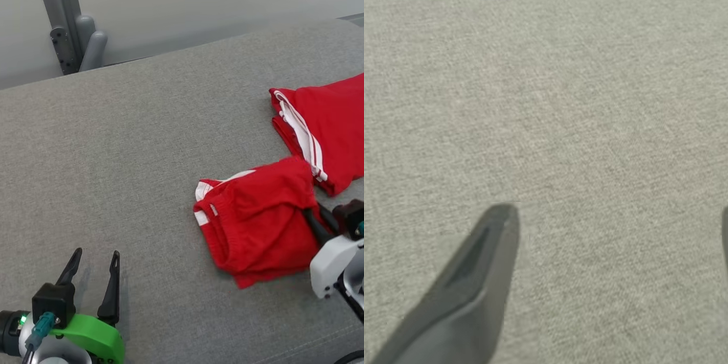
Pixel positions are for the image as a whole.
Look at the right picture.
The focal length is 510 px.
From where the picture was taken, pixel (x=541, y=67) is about 9.1 in away.
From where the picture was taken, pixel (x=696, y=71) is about 9.3 in away.
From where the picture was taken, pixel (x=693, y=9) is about 11.3 in away.
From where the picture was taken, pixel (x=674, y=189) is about 7.1 in away.
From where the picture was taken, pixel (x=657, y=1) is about 11.3 in away.
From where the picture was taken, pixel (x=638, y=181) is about 7.2 in away.
